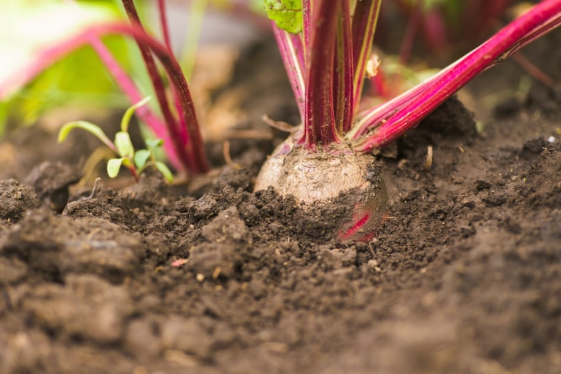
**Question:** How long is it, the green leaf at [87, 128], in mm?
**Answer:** 28 millimeters

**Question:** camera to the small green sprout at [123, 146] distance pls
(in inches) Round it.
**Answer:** 15 inches

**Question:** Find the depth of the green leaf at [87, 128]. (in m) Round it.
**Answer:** 0.40 meters

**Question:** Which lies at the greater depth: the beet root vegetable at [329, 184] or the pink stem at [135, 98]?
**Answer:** the pink stem

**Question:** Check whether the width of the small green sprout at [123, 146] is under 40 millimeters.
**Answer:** no

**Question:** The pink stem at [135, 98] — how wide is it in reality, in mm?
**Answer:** 7 millimeters

